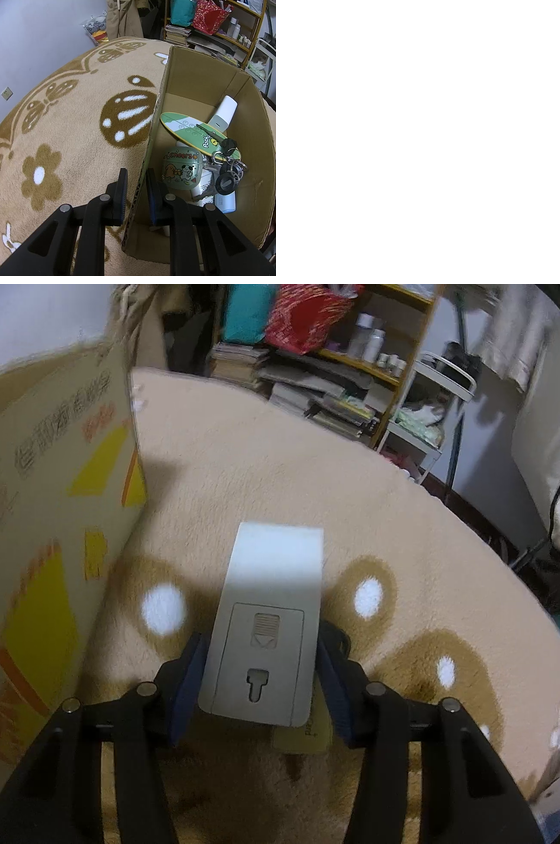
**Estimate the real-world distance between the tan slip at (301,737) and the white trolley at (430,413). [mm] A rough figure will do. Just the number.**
898

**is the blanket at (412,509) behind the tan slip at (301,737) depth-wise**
Yep

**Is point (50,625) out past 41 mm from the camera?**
Yep

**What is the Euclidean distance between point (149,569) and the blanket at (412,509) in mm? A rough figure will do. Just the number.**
229

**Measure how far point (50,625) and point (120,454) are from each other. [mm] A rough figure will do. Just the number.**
84

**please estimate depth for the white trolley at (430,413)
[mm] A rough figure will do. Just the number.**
639

